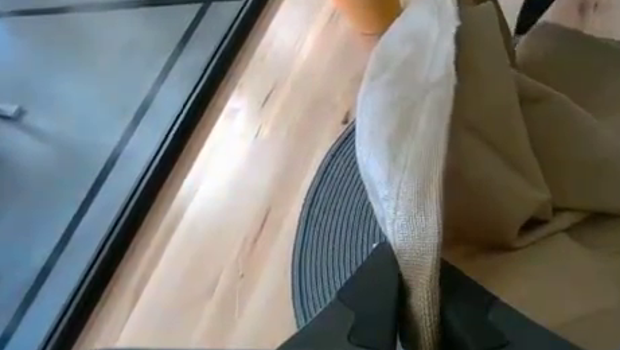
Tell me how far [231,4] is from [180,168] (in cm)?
225.7

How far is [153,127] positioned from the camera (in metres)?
2.287

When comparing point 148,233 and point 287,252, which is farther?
point 148,233

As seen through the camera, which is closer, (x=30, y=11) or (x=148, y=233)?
(x=148, y=233)

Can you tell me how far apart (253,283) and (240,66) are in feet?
0.988

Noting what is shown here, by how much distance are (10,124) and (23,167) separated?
1.793 ft

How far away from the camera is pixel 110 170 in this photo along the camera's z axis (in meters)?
2.256

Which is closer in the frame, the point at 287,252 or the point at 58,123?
the point at 287,252

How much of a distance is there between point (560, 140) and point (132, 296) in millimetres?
428

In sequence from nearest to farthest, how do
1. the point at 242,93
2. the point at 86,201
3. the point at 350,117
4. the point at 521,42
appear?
1. the point at 521,42
2. the point at 350,117
3. the point at 242,93
4. the point at 86,201

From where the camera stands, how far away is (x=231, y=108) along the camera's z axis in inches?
21.66

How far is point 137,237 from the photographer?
1.680ft

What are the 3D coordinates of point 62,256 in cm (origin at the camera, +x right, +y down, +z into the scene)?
(-110.6, 36.9, 207.1)

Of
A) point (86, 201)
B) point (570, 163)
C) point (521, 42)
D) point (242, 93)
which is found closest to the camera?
point (570, 163)

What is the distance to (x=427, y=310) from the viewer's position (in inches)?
3.02

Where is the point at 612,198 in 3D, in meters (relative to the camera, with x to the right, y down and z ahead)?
(0.190, 0.015, 0.252)

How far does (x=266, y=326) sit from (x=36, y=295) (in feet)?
6.648

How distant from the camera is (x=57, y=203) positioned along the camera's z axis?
2316mm

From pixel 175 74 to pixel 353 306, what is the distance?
255.3 centimetres

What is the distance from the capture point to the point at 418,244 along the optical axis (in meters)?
0.089

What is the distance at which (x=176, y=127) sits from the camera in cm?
54.6

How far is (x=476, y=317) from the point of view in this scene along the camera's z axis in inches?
2.53

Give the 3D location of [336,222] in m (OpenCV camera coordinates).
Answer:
(0.025, 0.044, 0.396)
